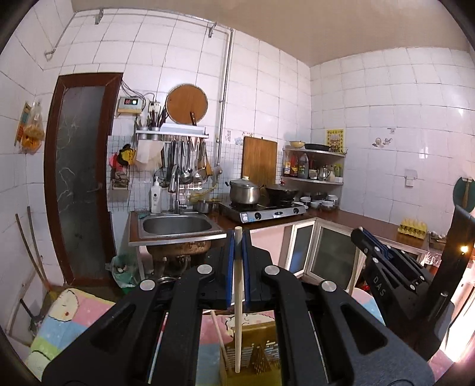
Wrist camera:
1. How wide does the pot measure?
Looks like 9.3 inches.
2. The dark door @ (80, 178) to the pot @ (245, 193), how far?
Somewhere around 51.9 inches.
3. Given the pot and the steel sink, return the one farther from the camera.
It's the pot.
